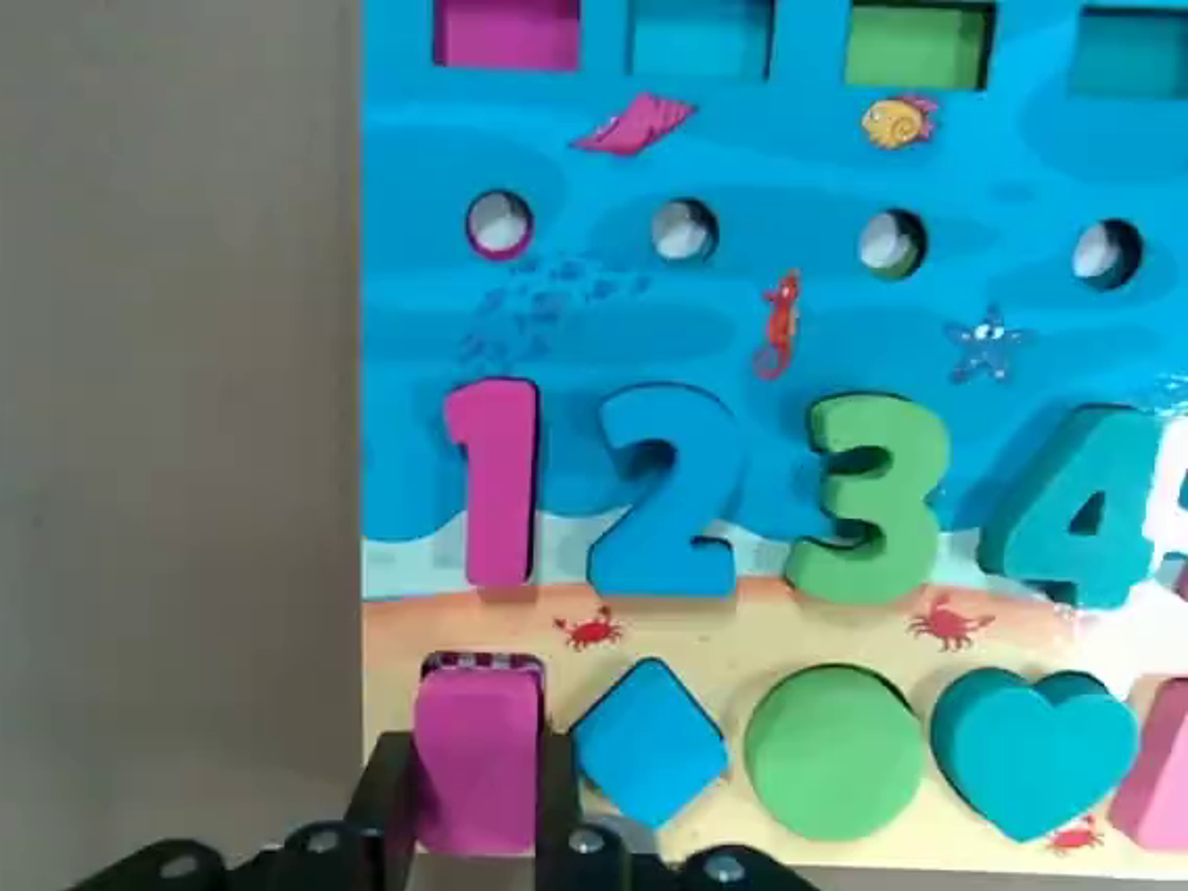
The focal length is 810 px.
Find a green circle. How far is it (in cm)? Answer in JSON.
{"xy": [835, 754], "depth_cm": 15.4}
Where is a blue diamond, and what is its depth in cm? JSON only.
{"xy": [645, 735], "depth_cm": 15.4}
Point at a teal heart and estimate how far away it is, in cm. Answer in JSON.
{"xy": [1034, 743], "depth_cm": 15.3}
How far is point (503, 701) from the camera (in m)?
0.145
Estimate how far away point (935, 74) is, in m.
0.136
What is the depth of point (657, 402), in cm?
14.1
